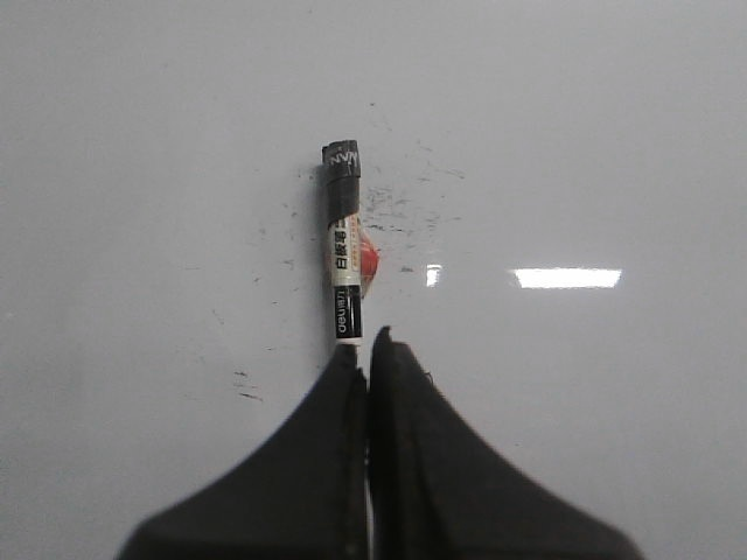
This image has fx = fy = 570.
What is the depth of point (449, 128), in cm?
34.0
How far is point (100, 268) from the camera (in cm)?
33.2
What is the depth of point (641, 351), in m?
0.33
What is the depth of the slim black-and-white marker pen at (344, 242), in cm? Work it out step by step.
True size: about 1.6 cm
Edges: (328, 244), (360, 242)
Apparent size = sqrt((360 - 328)^2 + (244 - 242)^2) = 32 px
Distance from the camera = focal length * true size / apparent size = 570 * 1.6 / 32 = 28.5 cm
